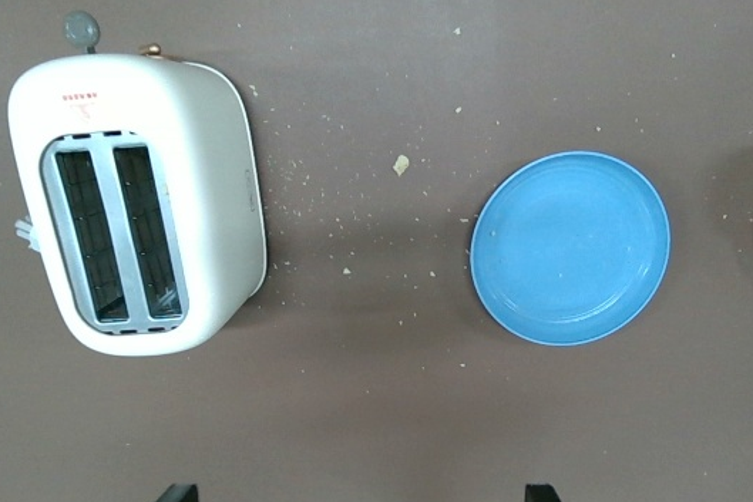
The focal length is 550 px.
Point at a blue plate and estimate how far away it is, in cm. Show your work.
Position in the image: (570, 246)
Edge pixels: (471, 248), (669, 248)
Size in the image = 669 - 471 = 198 px
True size ~ 19.7 cm
Distance = focal length * true size / size in the image = 550 * 19.7 / 198 = 54.7 cm
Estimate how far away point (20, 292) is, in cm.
58.1
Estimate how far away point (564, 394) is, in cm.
62.0
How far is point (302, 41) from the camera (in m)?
0.51
